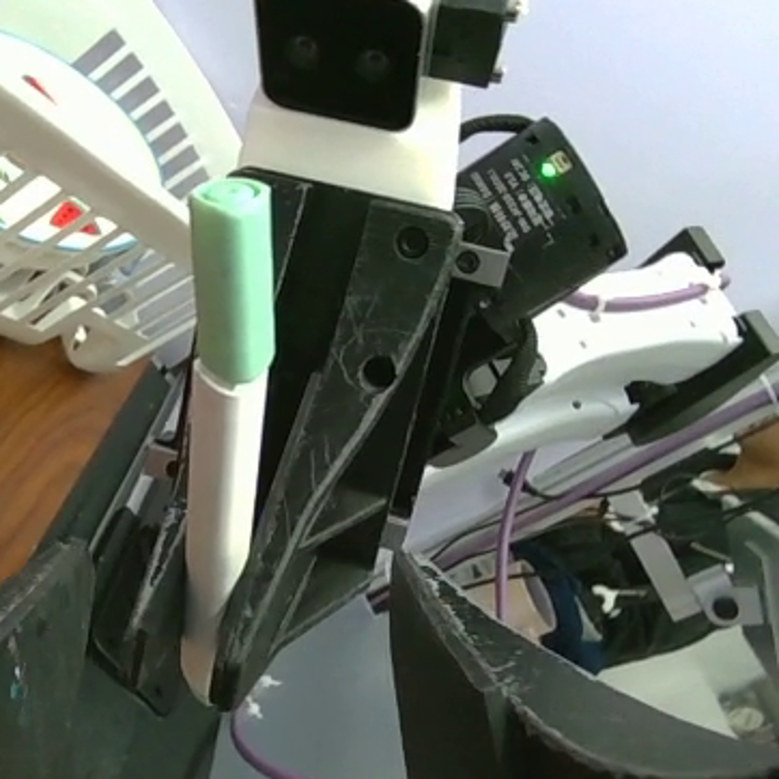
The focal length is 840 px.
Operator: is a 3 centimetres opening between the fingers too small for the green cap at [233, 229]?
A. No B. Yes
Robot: A
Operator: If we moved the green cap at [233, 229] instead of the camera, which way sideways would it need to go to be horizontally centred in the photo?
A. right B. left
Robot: A
